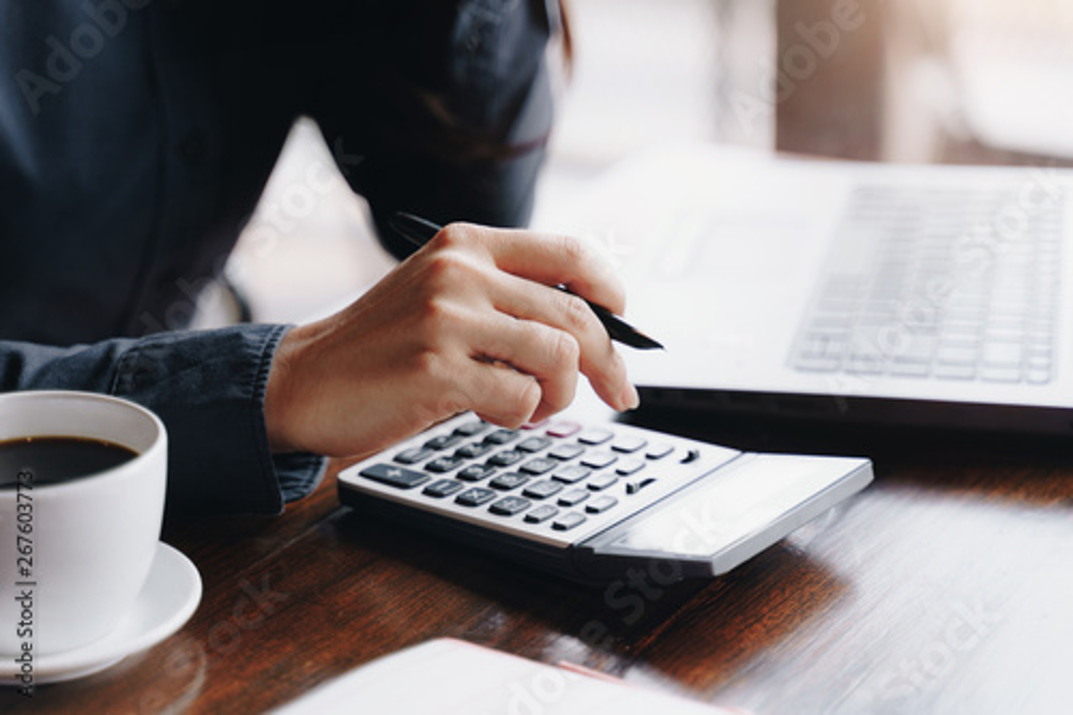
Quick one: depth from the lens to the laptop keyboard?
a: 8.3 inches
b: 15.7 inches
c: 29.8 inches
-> c
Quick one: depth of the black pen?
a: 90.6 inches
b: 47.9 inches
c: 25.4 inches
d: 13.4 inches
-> c
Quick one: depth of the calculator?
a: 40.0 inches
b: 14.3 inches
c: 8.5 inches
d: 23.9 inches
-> d
